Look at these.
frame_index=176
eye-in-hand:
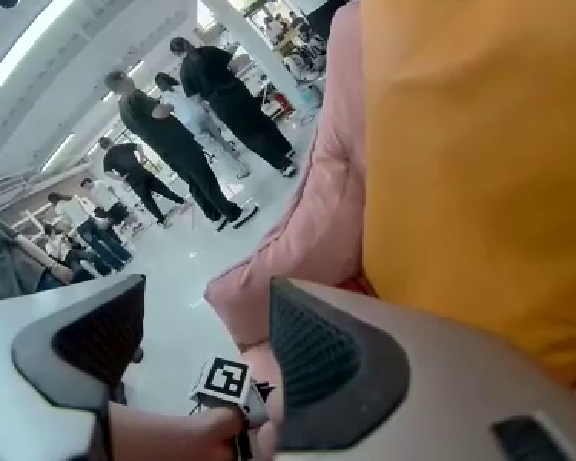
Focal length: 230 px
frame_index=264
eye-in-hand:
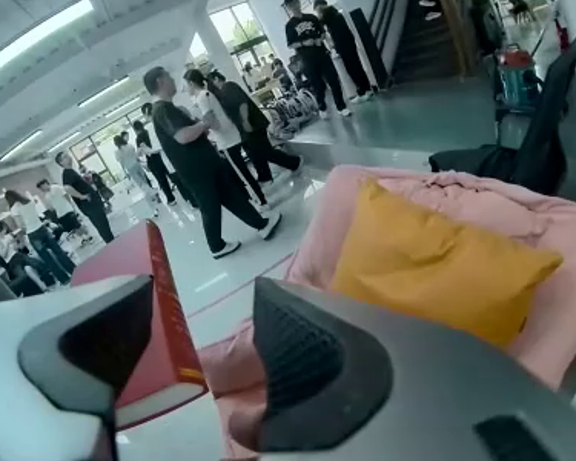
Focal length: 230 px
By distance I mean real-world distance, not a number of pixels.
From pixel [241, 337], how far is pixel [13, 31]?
~3.0 meters.
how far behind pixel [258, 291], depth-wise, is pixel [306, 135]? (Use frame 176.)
~2.0 meters.
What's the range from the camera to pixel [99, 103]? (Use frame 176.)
~2.8 meters.
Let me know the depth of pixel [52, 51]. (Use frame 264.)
~1.3 meters.
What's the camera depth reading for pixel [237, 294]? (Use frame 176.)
~0.5 meters.
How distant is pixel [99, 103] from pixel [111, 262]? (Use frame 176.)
~3.0 meters.
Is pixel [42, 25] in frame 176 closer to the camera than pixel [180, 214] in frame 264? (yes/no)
Yes.
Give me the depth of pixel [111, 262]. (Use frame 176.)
~3.0 meters.
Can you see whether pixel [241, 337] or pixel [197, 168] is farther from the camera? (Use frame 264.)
Pixel [197, 168].
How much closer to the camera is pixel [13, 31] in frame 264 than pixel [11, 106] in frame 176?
0.8 meters.
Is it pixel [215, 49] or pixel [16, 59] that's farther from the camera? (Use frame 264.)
Pixel [215, 49].
